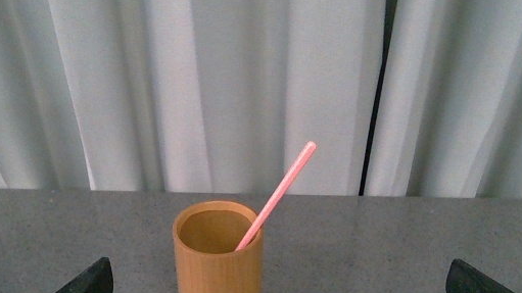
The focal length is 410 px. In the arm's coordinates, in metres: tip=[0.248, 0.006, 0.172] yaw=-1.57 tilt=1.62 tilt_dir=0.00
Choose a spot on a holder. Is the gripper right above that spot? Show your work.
Holder: at (217, 279)
Going straight down, the gripper lands: below the picture
Gap right in the picture: about -0.031 m
Gap up in the picture: about 0.182 m
Picture right, in the arm's axes = (cos(yaw), sin(yaw)) = (cos(-1.57), sin(-1.57)) = (0.001, -1.000)
Picture up, in the arm's axes = (-sin(yaw), cos(yaw)) = (1.000, 0.001)
Move = gap right * picture right + gap up * picture up = -0.031 * (0.001, -1.000) + 0.182 * (1.000, 0.001) = (0.182, 0.031) m
Target = tip + move = (0.248, 0.006) + (0.182, 0.031) = (0.430, 0.037) m
Distance to move = sqrt(0.182^2 + 0.031^2) = 0.185 m
Lined up (within 0.02 m)? 0.185 >= 0.02, so no
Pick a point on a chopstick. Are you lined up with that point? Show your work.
Chopstick: at (277, 194)
Going straight down, the gripper lands: below the picture
Gap right in the picture: about 0.020 m
Gap up in the picture: about 0.213 m
Picture right, in the arm's axes = (cos(yaw), sin(yaw)) = (cos(-1.57), sin(-1.57)) = (0.001, -1.000)
Picture up, in the arm's axes = (-sin(yaw), cos(yaw)) = (1.000, 0.001)
Move = gap right * picture right + gap up * picture up = 0.020 * (0.001, -1.000) + 0.213 * (1.000, 0.001) = (0.213, -0.020) m
Target = tip + move = (0.248, 0.006) + (0.213, -0.020) = (0.461, -0.014) m
Distance to move = sqrt(0.213^2 + (-0.020)^2) = 0.214 m
Lined up (within 0.02 m)? 0.214 >= 0.02, so no
